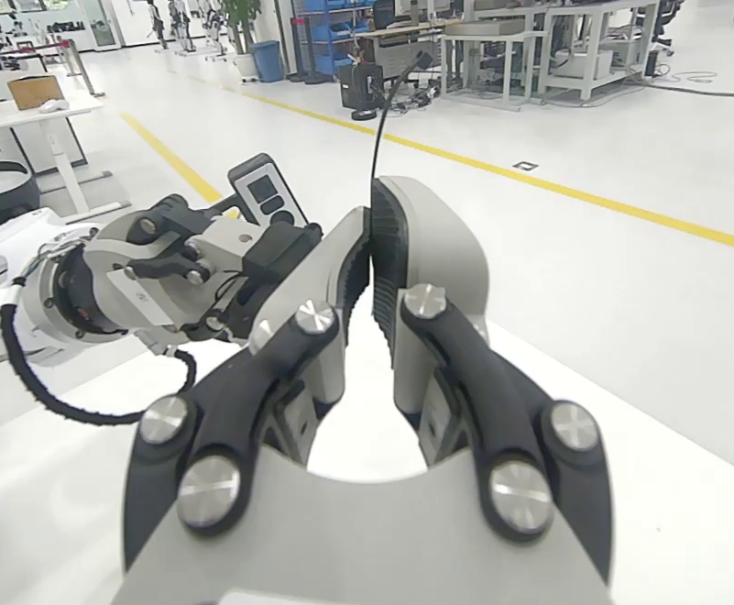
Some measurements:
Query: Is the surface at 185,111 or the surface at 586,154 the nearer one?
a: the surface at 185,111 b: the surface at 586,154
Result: b
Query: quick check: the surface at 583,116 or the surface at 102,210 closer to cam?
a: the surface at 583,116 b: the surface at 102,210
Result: b
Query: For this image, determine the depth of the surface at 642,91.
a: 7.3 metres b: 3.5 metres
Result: b
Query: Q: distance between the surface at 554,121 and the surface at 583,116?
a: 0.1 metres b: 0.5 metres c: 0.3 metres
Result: c
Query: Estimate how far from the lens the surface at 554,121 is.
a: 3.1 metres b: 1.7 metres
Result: a
